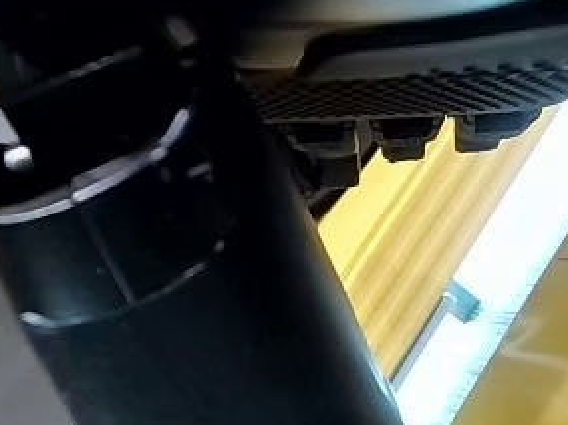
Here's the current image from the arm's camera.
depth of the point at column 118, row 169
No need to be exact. 5 centimetres
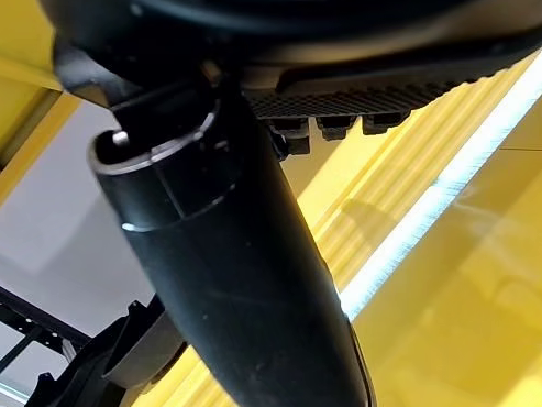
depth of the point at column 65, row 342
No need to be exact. 80 centimetres
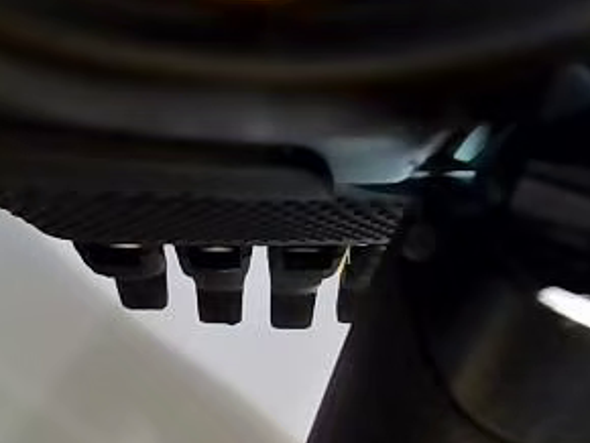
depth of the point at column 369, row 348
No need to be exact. 7 centimetres
